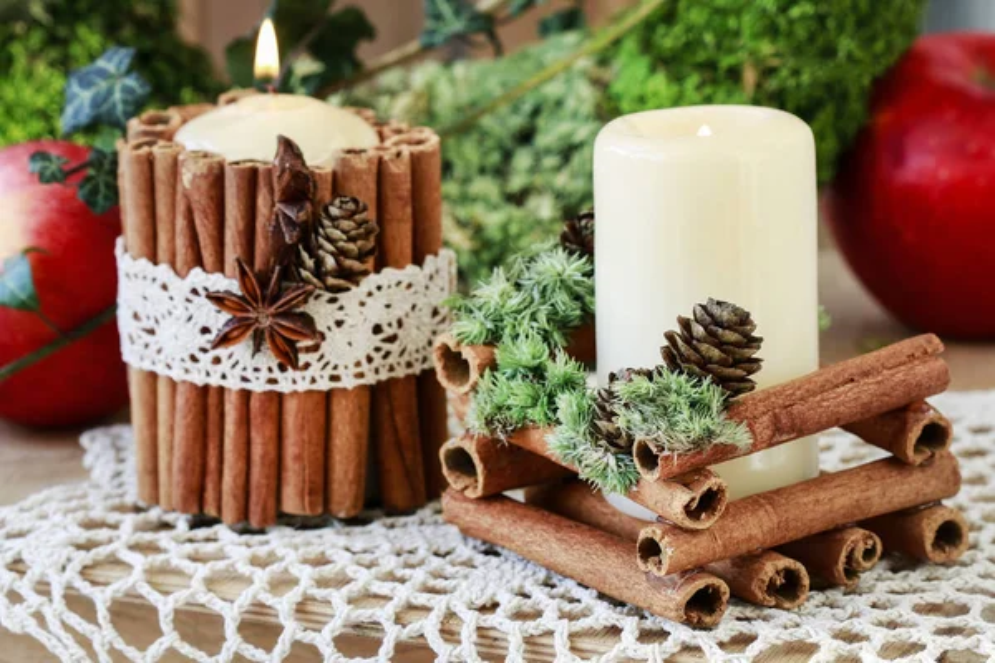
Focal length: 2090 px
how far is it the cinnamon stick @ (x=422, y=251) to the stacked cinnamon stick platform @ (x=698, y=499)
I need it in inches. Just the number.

4.6

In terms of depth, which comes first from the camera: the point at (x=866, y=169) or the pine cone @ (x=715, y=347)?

pine cone @ (x=715, y=347)

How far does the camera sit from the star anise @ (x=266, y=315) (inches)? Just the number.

19.8

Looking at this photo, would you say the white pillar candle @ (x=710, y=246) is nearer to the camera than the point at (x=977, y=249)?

yep

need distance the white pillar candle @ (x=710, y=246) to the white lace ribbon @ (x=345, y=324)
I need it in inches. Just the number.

4.0

